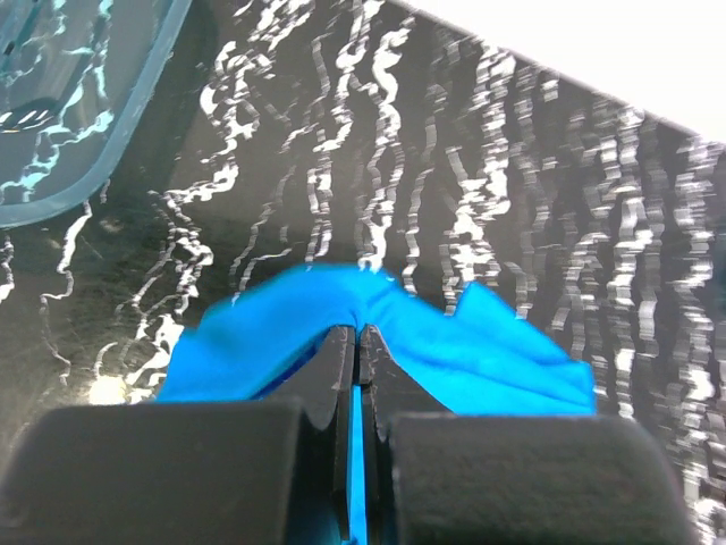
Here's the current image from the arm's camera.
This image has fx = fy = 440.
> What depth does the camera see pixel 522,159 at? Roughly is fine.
Looks like 20 in.
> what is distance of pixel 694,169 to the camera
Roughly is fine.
It's roughly 24 in from the lens.
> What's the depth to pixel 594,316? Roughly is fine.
The camera is 20 in from pixel 594,316.
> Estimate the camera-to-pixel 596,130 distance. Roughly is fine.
22 in or so.
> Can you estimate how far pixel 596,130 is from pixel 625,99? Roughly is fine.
That's roughly 3 in.
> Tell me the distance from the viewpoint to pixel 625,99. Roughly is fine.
Around 23 in.
